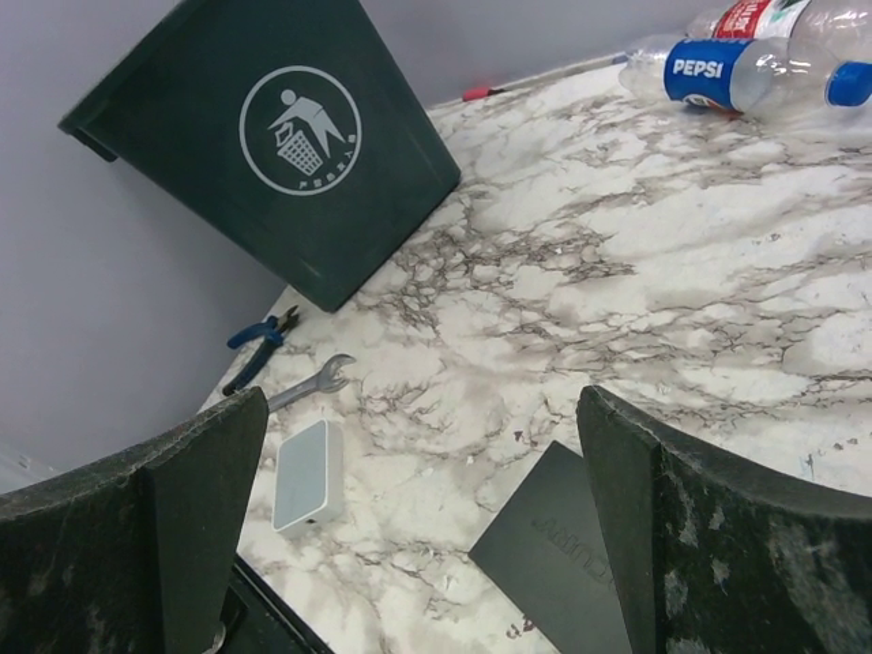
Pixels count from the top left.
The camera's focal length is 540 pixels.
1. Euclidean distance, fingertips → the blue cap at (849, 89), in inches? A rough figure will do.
It measures 17 inches.
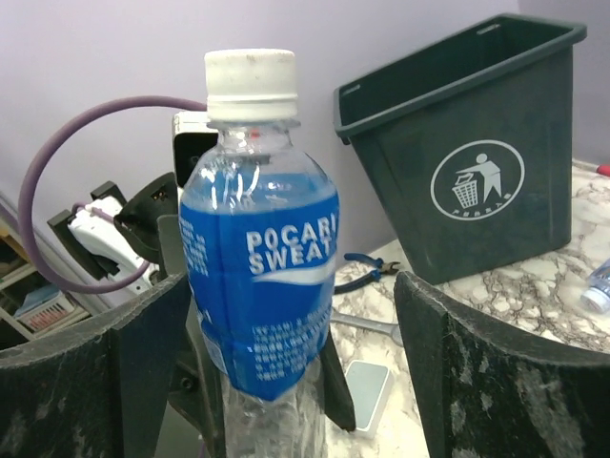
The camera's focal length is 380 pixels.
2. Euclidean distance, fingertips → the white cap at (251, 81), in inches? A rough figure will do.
It measures 3 inches.
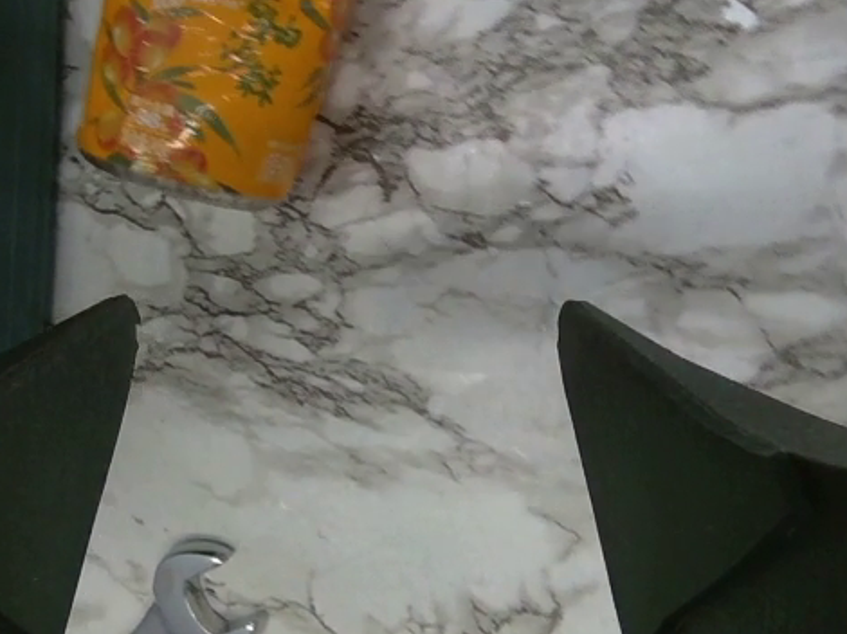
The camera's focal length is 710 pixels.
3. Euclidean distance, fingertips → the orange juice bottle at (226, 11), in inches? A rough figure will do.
It measures 3 inches.
